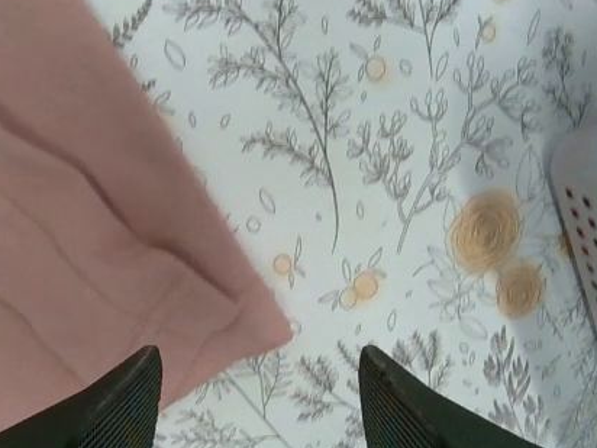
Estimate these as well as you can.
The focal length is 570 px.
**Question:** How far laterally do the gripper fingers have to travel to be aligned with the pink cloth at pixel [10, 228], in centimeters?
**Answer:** left 9.4 cm

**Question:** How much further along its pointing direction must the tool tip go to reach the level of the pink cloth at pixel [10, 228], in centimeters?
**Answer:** 7.1 cm

